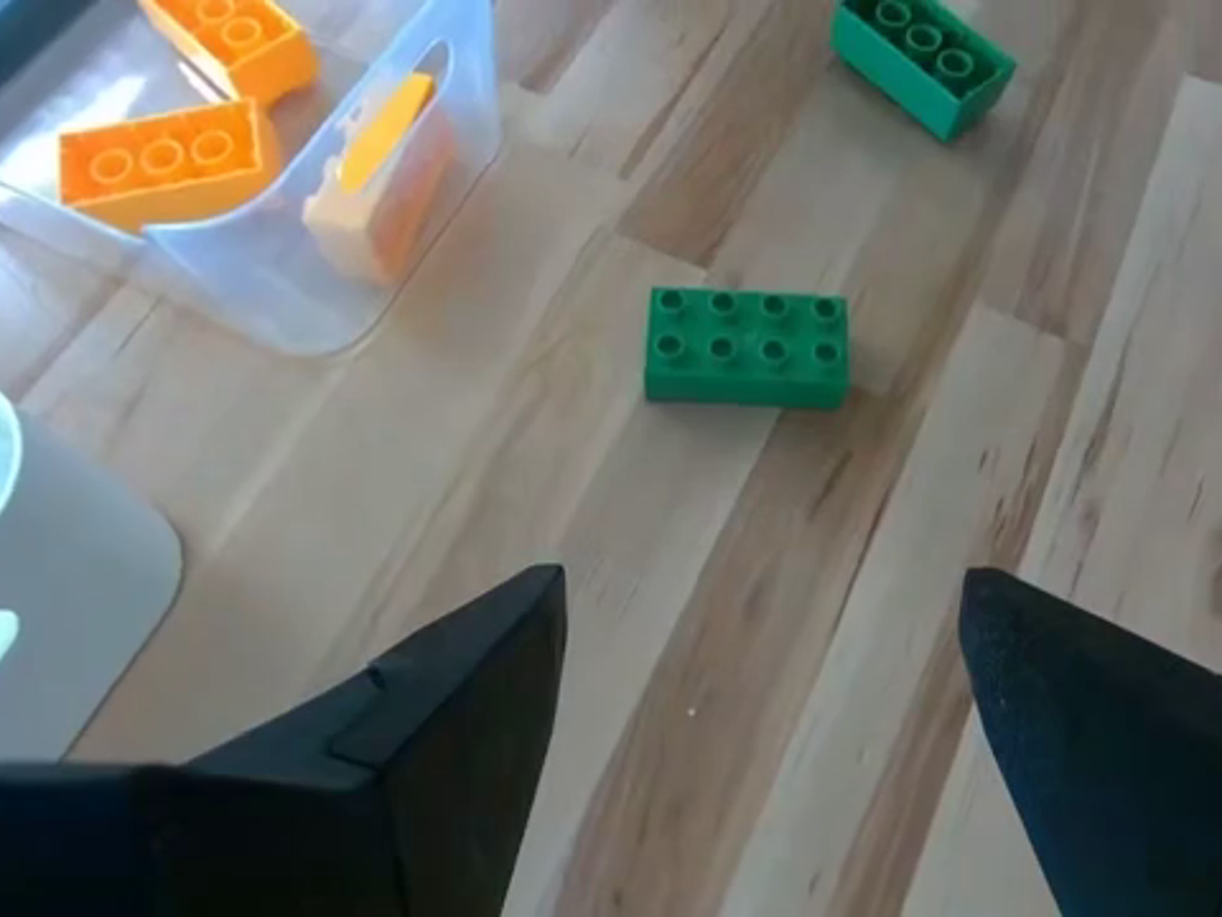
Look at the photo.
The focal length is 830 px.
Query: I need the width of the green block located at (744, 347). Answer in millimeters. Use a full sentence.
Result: The green block located at (744, 347) is roughly 35 mm across.
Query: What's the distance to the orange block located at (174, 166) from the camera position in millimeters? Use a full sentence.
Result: Along the camera's viewing axis, the orange block located at (174, 166) is 270 mm out.
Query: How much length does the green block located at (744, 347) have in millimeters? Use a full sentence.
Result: Measured end to end, the green block located at (744, 347) is approximately 63 mm.
